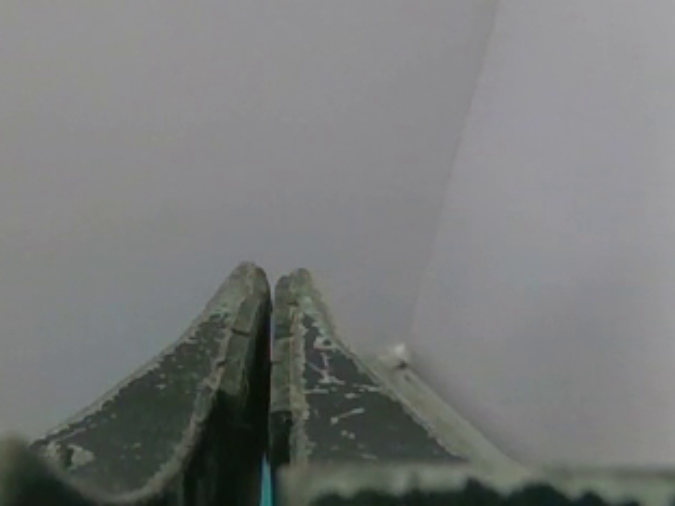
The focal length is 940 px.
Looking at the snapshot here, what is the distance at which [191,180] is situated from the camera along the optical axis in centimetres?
85.2

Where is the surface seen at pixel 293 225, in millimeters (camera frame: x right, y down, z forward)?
(-46, -29, 969)

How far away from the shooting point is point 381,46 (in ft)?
3.00

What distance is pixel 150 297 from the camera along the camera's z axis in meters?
0.90

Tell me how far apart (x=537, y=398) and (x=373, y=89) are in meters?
0.40

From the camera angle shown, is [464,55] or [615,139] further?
[464,55]

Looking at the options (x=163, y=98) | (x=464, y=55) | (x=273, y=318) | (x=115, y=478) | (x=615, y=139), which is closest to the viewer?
(x=115, y=478)

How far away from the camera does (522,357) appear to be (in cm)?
107.7

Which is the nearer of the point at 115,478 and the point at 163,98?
the point at 115,478

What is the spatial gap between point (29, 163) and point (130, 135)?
0.09 meters

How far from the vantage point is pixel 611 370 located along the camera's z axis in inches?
38.82

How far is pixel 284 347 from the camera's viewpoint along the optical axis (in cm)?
10.7

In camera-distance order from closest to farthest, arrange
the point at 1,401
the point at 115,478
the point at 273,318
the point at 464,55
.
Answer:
1. the point at 115,478
2. the point at 273,318
3. the point at 1,401
4. the point at 464,55

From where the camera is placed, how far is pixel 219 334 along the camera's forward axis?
11.1 centimetres

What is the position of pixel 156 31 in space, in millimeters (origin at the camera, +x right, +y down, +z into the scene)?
(-147, -180, 743)

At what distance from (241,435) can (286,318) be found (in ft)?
0.11

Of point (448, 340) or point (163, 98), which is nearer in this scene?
point (163, 98)

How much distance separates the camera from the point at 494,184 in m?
1.05

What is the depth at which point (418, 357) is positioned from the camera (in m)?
1.20

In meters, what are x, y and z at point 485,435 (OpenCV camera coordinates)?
(0.176, 0.216, 1.143)

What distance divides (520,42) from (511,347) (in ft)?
1.14

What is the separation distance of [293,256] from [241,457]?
91.7 centimetres

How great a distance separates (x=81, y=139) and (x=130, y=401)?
2.288 ft
